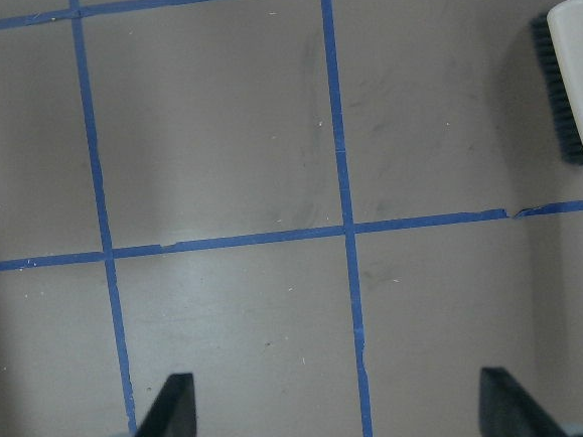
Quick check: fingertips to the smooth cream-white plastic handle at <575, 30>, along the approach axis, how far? roughly 25.2 centimeters
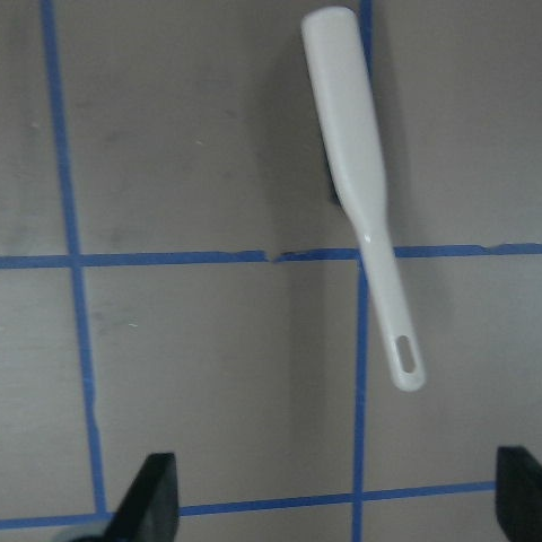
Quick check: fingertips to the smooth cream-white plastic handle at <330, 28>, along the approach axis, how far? roughly 22.0 centimeters
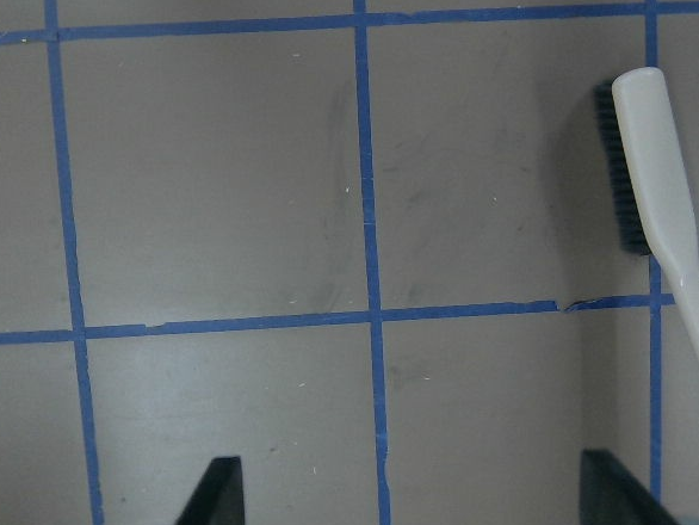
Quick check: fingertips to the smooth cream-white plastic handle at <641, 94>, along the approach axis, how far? roughly 26.5 centimeters
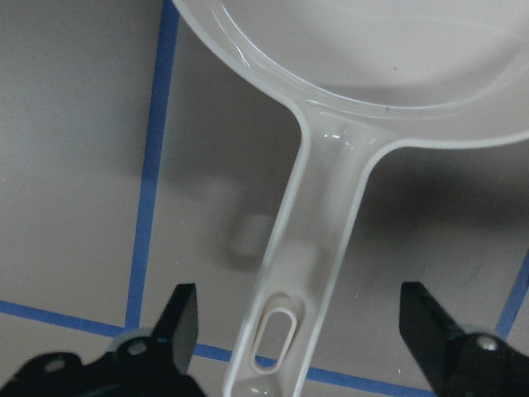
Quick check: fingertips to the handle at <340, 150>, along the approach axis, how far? roughly 2.8 centimeters
